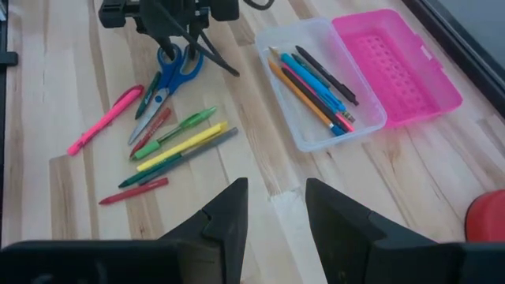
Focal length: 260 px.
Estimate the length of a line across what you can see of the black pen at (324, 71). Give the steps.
Real span ~ 14.4 cm
Endpoints: (297, 45), (358, 104)
Span in the image = sqrt((358 - 297)**2 + (104 - 45)**2) = 85 px
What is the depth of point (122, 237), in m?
0.307
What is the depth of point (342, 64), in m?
0.413
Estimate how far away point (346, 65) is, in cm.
40.4
